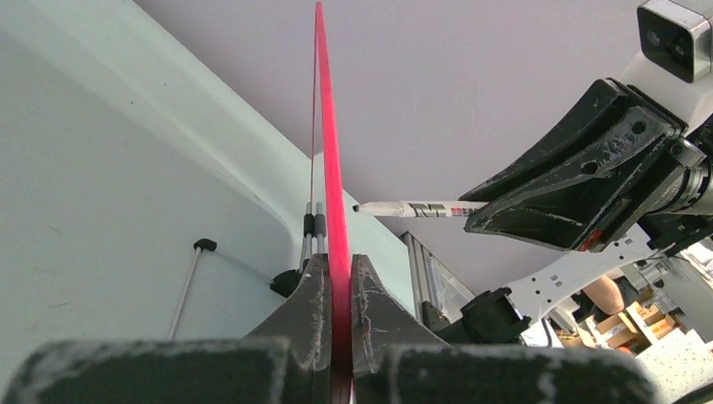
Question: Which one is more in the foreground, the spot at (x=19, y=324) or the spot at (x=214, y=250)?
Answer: the spot at (x=19, y=324)

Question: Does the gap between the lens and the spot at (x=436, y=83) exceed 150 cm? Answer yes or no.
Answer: no

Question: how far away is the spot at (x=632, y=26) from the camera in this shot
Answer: 74.0 cm

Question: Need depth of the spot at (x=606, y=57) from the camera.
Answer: 76.3 cm

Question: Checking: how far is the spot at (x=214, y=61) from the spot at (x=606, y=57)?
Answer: 69.3 cm

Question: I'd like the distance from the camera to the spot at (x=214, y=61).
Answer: 78.9 cm

